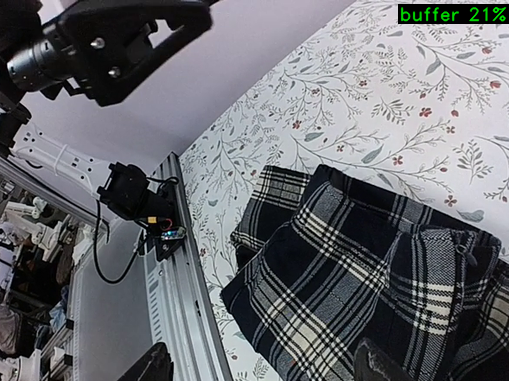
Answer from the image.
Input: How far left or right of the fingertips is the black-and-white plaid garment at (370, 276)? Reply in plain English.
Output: Maybe 8.6cm to the right.
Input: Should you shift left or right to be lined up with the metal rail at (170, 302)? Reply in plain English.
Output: Left!
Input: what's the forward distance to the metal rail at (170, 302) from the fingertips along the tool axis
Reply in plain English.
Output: About 27.2cm along the axis.
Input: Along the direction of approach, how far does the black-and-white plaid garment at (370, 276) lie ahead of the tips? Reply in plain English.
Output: 10.6cm from the fingertips.
